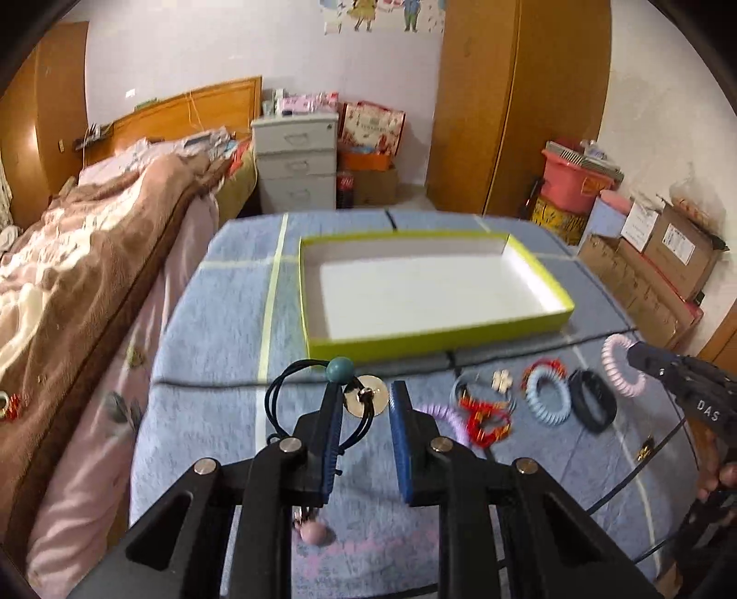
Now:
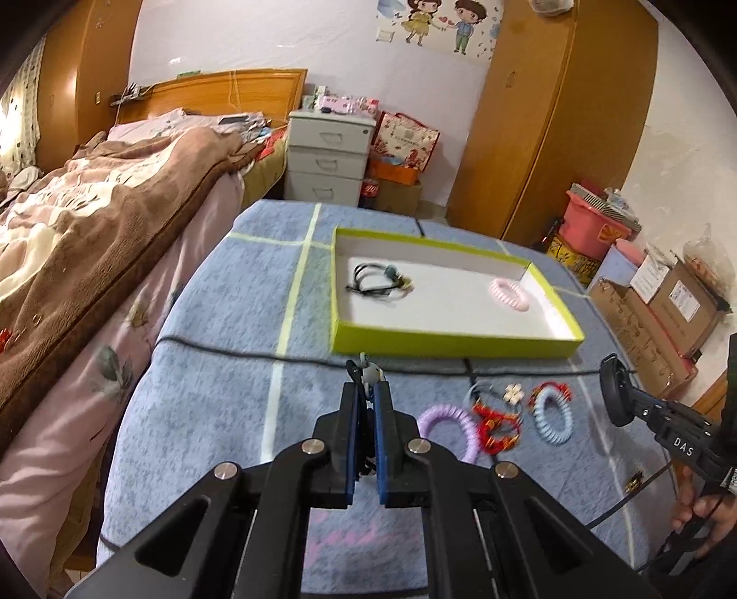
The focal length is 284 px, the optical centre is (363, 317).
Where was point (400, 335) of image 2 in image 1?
[372, 343]
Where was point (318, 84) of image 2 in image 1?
[276, 88]
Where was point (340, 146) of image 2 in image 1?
[307, 146]
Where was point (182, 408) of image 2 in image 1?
[180, 446]
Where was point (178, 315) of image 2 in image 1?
[164, 357]
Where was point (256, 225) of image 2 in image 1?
[226, 250]
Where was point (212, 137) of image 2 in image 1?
[176, 164]
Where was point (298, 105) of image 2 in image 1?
[259, 112]
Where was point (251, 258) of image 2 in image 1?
[224, 286]
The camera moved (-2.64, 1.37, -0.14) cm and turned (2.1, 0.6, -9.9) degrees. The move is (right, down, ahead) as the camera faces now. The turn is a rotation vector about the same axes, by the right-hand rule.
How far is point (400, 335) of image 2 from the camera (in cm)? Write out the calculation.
Same point in image 1: (372, 343)
Lens distortion: small
Without the rotation = (372, 343) rotated by (-2.1, -0.6, 9.9) degrees = (364, 354)
Disparity in x = 364 - 400 = -36 px
Pixels from centre = 364 - 363 = 1 px
Depth = (focal length * move right - pixels from centre * move ahead) / disparity = (284 * (-2.64) - 1 * (-0.14)) / (-36) = (-749.76 - (-0.14)) / (-36) = -749.62 / (-36) = 20.8 cm
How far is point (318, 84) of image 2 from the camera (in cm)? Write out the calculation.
Same point in image 1: (276, 88)
Lens distortion: too large to triangulate
Depth: about 123.5 cm
